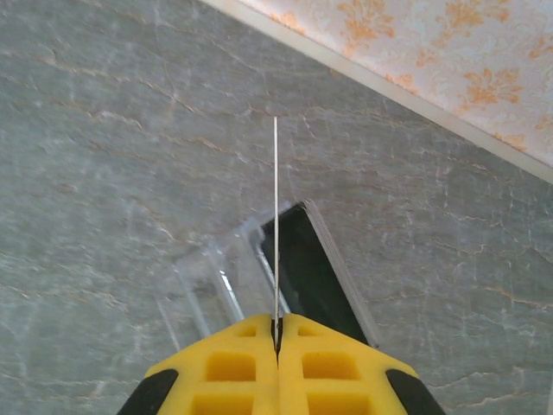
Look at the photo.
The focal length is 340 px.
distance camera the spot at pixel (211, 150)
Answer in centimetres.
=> Around 30.2 cm.
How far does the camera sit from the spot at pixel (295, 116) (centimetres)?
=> About 32.6 cm from the camera.
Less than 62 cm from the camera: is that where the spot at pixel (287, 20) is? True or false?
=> True
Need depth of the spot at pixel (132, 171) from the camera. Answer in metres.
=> Approximately 0.285 m.
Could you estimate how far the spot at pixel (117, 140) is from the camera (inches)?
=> Close to 11.4 in.
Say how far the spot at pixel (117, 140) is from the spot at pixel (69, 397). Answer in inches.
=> I get 7.8 in.
